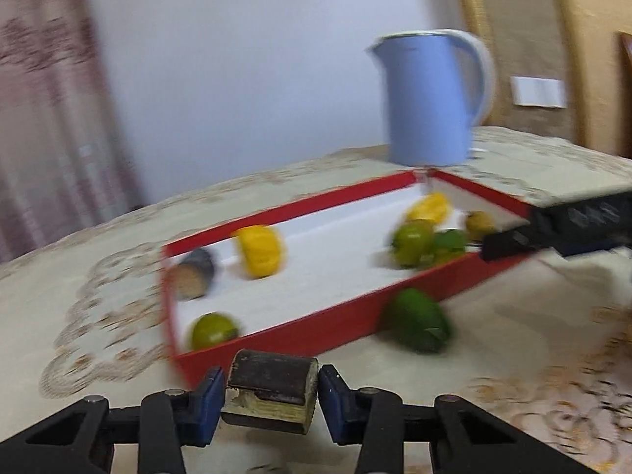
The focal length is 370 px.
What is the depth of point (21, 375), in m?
0.263
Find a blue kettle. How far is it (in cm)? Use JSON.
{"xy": [432, 101], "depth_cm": 48.6}
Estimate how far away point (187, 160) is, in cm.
126.3
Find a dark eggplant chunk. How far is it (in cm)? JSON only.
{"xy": [270, 387], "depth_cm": 12.8}
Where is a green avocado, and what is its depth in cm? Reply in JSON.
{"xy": [417, 321], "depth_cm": 19.4}
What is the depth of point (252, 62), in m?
1.057
